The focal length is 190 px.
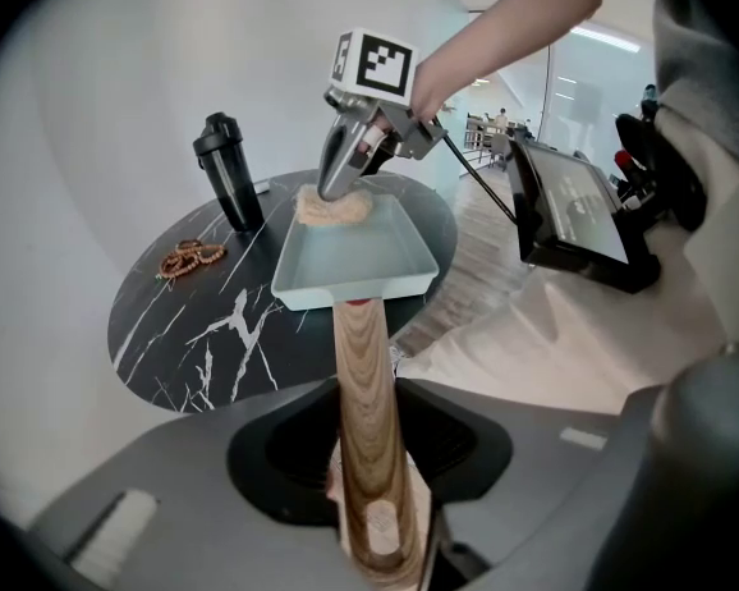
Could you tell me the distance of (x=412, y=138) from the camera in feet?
0.629

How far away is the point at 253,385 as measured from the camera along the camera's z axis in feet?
0.481

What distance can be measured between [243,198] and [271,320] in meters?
0.264

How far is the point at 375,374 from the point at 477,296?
47.64 inches

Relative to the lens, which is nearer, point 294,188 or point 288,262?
point 288,262

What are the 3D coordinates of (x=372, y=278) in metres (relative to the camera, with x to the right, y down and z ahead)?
(0.004, -0.020, 0.223)

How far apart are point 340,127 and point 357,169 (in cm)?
6.4

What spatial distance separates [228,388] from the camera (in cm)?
14.4

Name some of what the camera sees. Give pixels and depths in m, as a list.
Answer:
- pale grey-green rectangular pan (343, 294): 0.185 m

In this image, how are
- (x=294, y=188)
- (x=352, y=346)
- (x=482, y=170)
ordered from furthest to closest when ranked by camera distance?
(x=482, y=170) → (x=294, y=188) → (x=352, y=346)

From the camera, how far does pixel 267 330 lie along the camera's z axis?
7.24 inches

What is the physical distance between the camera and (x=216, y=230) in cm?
35.2

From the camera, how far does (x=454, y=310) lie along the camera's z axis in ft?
3.469

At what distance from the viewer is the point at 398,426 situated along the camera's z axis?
0.089 m

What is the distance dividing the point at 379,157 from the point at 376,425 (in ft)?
0.956

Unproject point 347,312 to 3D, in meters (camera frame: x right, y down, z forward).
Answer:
(-0.013, 0.010, 0.115)

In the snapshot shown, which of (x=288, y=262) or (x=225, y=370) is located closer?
(x=225, y=370)

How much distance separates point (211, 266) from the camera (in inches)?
10.39
